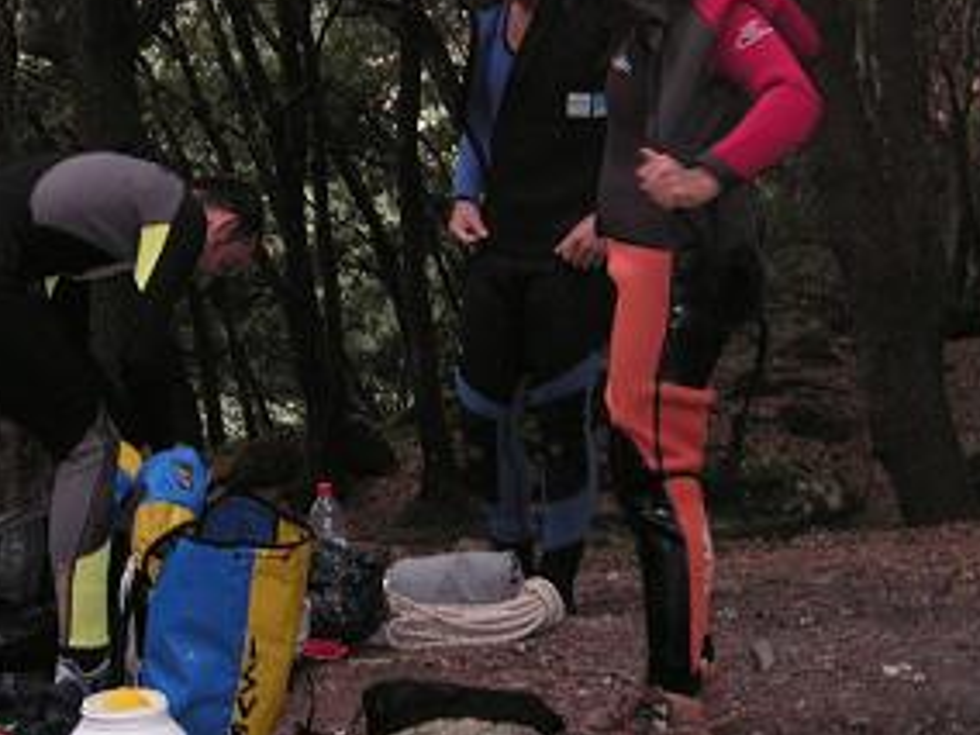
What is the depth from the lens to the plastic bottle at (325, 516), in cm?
608.2
